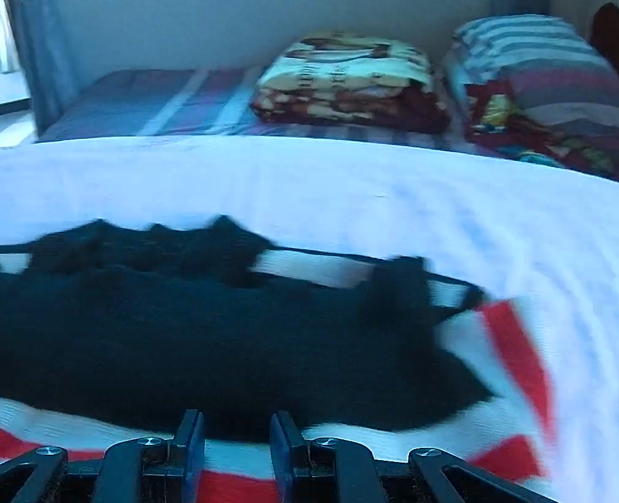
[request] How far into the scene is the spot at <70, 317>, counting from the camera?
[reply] It's roughly 0.205 m from the lens.
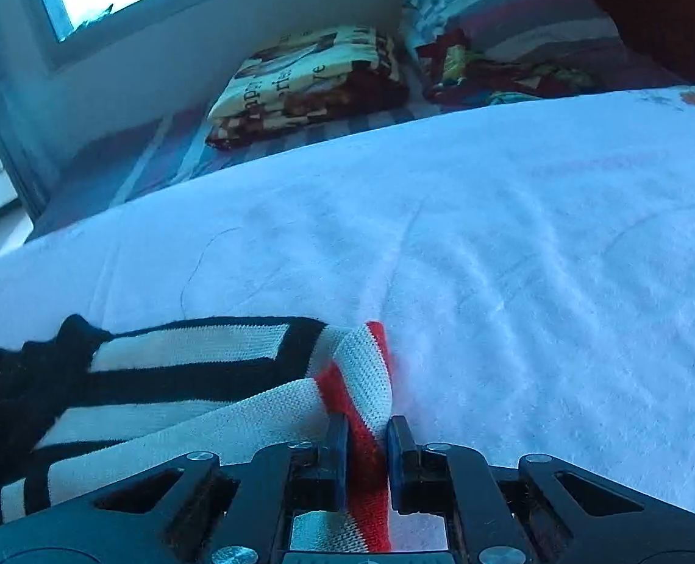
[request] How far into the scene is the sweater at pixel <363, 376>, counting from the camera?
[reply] It's roughly 0.139 m from the lens.
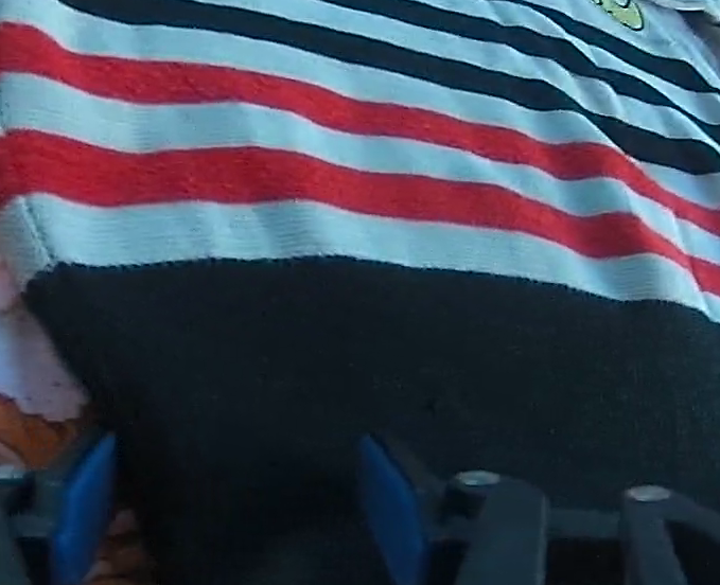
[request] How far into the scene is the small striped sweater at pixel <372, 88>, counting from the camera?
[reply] It's roughly 0.254 m from the lens.
